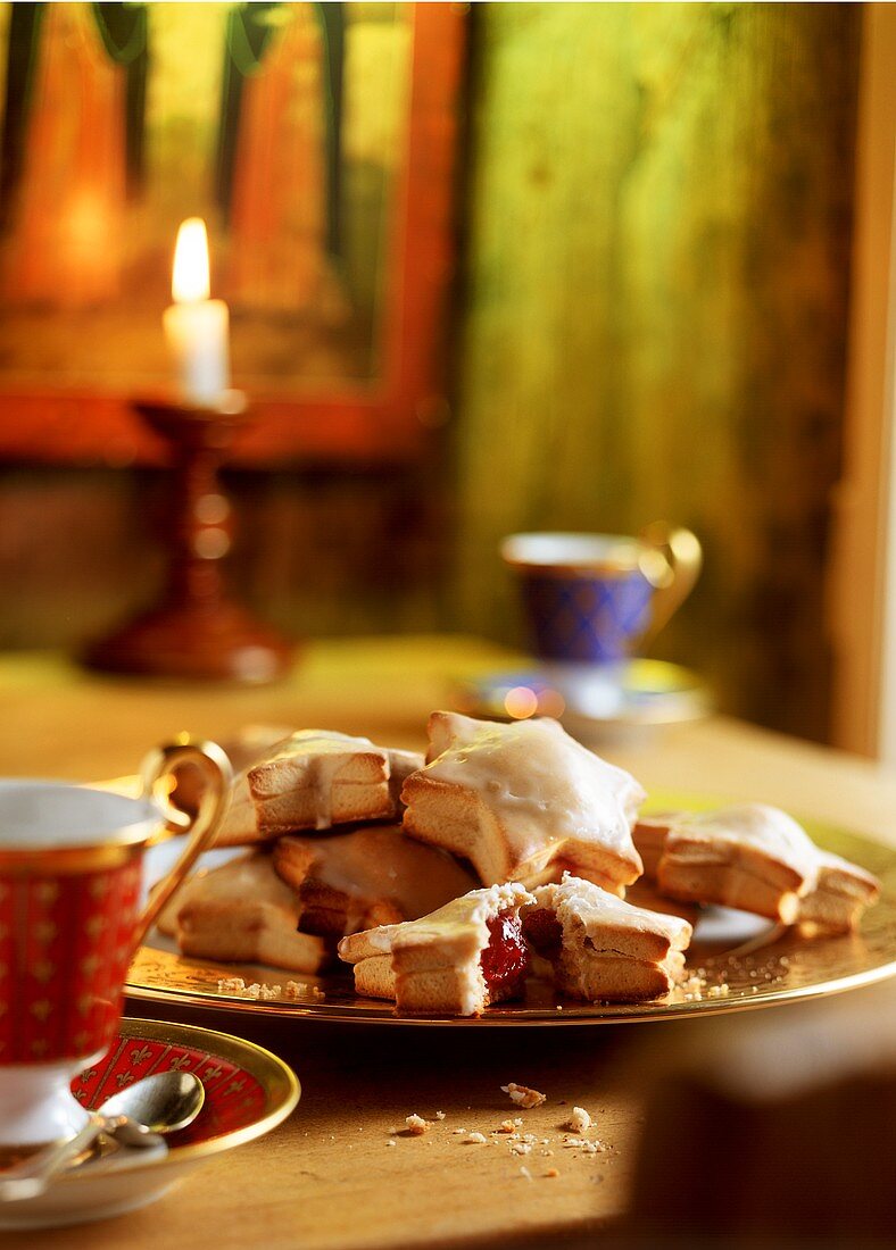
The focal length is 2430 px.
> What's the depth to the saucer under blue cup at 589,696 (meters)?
1.181 meters
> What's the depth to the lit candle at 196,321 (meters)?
1.310 meters
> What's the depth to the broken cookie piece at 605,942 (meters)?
0.754 meters
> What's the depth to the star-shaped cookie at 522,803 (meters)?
0.769 meters
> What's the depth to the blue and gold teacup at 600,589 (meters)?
1.165 meters
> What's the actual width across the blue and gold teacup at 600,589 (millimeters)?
87 millimeters
